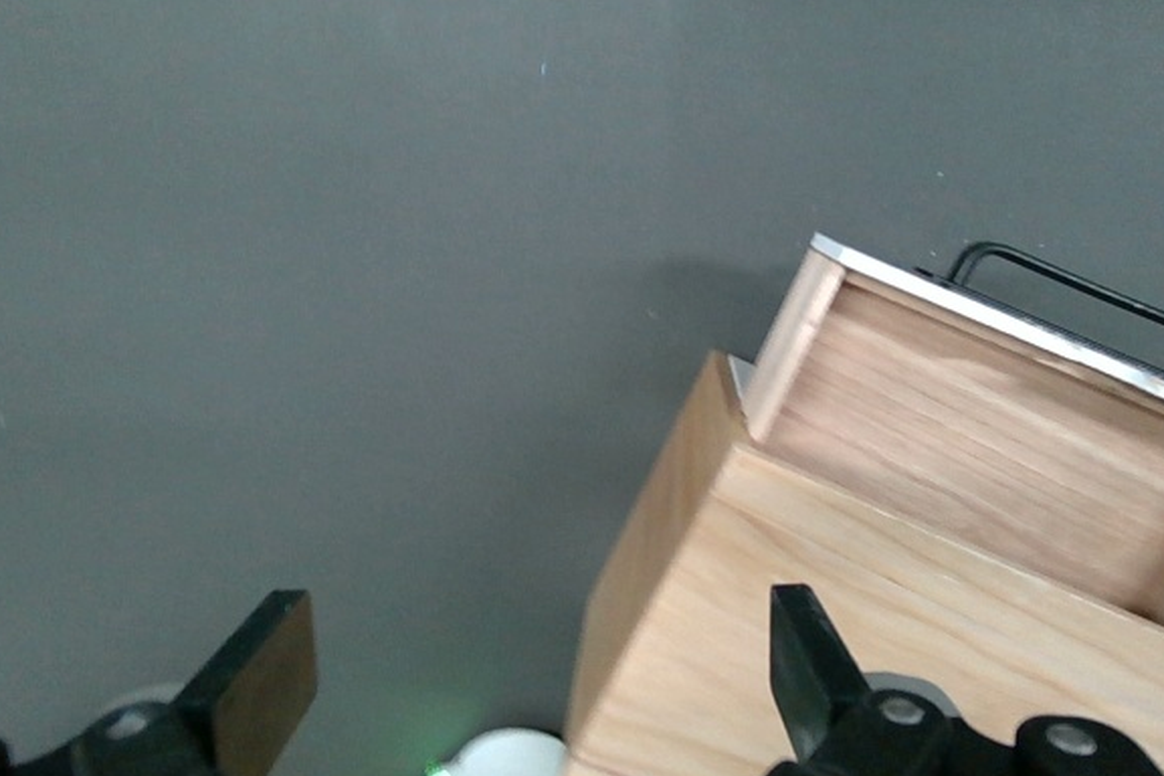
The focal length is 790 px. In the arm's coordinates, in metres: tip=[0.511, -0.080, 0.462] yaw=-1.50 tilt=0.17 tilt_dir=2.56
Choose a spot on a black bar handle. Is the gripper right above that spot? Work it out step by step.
Black bar handle: pixel (1088, 287)
Where the gripper would land: (642, 288)
Gap right in the picture ≈ 0.258 m
Gap up in the picture ≈ 0.023 m
Picture right, in the arm's axes = (cos(yaw), sin(yaw)) = (cos(-1.50), sin(-1.50)) = (0.071, -0.997)
Picture up, in the arm's axes = (-sin(yaw), cos(yaw)) = (0.997, 0.071)
Move = gap right × picture right + gap up × picture up = 0.258 × (0.071, -0.997) + 0.023 × (0.997, 0.071) = (0.041, -0.256) m
Goal = tip + move = (0.511, -0.080) + (0.041, -0.256) = (0.552, -0.336) m
Distance to move = √(0.041² + (-0.256)²) = 0.259 m
Lined up (within 0.02 m)? 0.259 ≥ 0.02, so no
